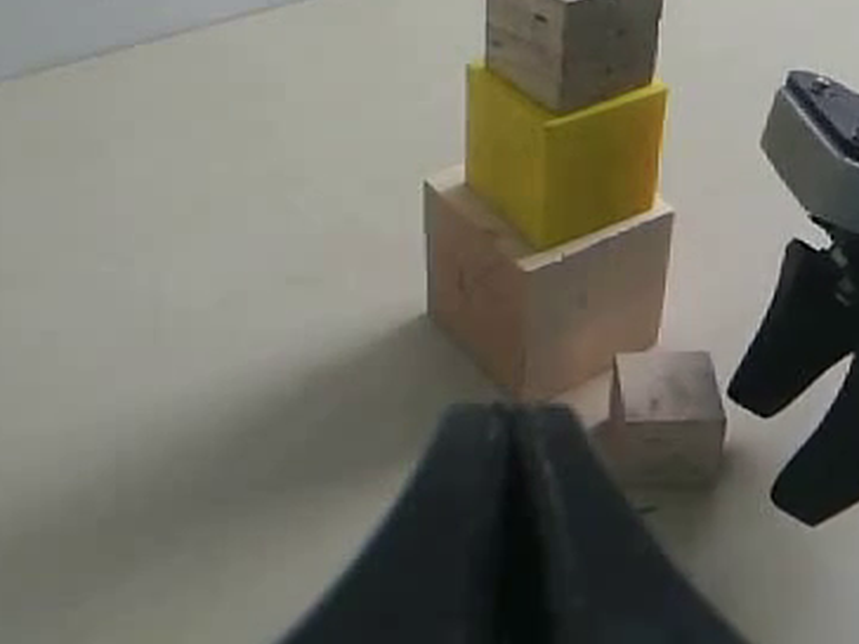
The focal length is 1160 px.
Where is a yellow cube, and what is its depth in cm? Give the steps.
Pixel: (576, 173)
Edge pixels: (467, 151), (658, 169)
Size in pixels = √((658 - 467)² + (169 - 151)²) = 192 px
Actual size ≈ 8.1 cm
Depth = focal length · actual size / size in pixels = 1160 · 8.1 / 192 = 48.9 cm
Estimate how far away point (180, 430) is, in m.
0.497
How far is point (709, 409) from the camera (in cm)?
46.1
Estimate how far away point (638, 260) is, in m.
0.502
